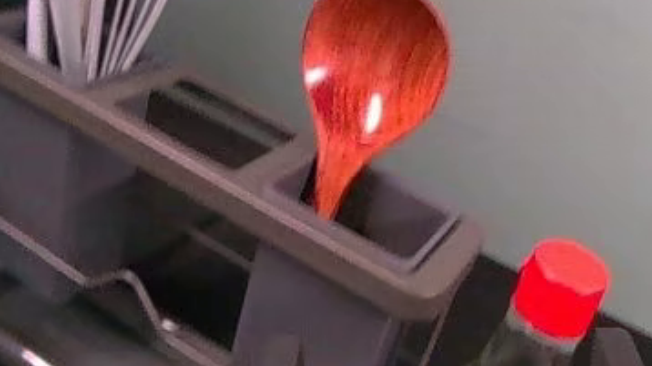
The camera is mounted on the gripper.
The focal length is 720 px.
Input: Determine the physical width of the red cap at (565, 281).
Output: About 3.0 centimetres across.
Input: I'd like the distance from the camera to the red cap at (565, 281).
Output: Roughly 25.8 centimetres.
